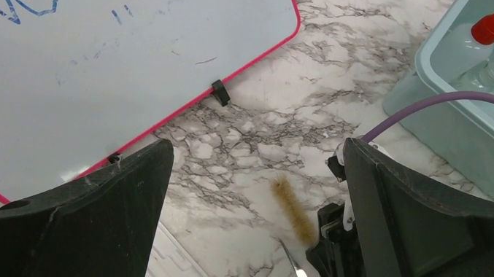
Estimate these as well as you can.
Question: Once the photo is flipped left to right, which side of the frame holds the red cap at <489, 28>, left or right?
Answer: left

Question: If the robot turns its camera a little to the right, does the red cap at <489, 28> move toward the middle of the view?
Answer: yes

